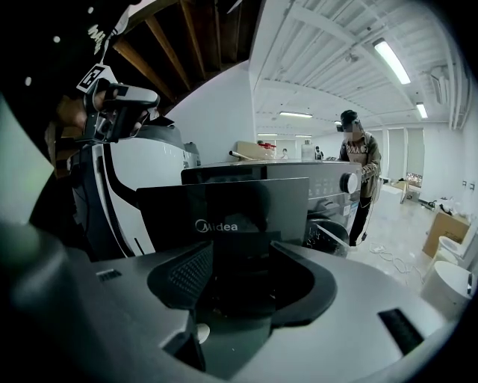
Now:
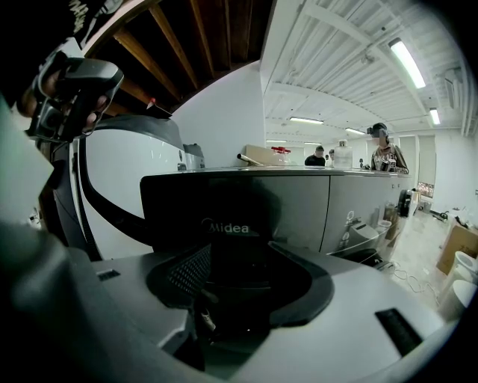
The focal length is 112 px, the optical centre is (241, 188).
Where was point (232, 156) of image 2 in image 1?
[225, 153]
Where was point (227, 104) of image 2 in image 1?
[218, 103]
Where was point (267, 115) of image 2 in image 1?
[258, 110]
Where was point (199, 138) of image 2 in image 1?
[193, 136]
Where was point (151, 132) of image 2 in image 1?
[163, 138]
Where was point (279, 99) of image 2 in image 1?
[269, 95]
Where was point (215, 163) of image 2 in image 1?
[210, 159]
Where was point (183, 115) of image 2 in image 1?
[177, 115]
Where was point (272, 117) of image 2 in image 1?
[262, 111]
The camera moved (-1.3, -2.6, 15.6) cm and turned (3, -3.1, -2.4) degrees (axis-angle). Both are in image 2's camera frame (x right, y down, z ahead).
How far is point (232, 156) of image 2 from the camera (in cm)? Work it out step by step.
Match in image 1: (225, 153)
Lens distortion: small
Without the rotation = (225, 153) rotated by (-3, 3.1, 2.4) degrees = (233, 159)
Disparity in y = 159 - 156 = 3 px, too small to triangulate
Depth by eye ≈ 150.0 cm
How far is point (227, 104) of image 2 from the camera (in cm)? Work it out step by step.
Match in image 1: (218, 103)
Lens distortion: too large to triangulate
Depth by eye ≈ 131.4 cm
